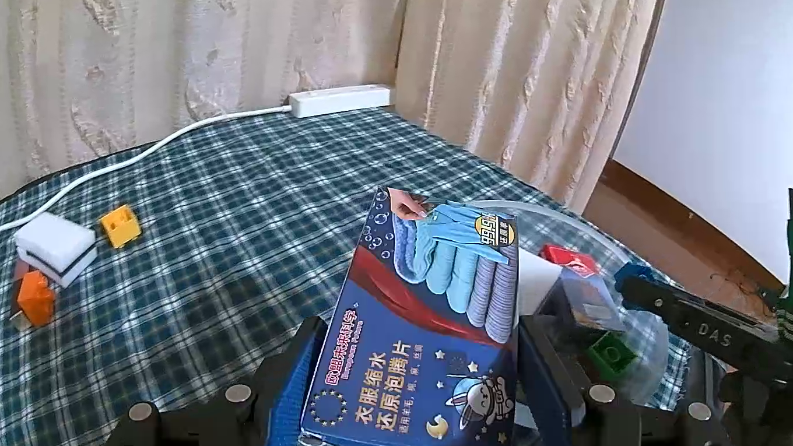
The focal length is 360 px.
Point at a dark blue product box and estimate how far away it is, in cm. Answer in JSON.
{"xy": [414, 379], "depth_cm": 9.1}
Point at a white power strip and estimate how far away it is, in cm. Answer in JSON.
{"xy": [372, 95], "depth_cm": 57.1}
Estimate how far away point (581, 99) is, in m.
1.127
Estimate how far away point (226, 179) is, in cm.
35.2
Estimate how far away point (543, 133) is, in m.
0.966
